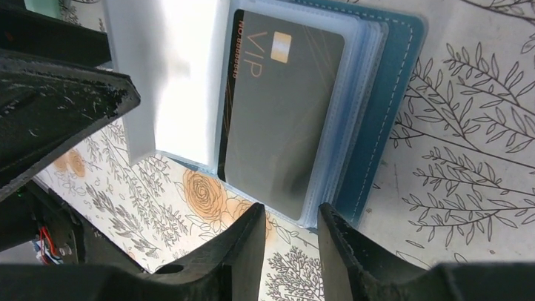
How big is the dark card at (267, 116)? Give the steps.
Physical size ~ 8.3 cm
Endpoints: (248, 193), (291, 22)
Size in the image = sqrt((291 - 248)**2 + (193 - 22)**2) = 176 px
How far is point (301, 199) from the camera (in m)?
0.150
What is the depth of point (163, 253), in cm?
26.0
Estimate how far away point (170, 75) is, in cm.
16.1
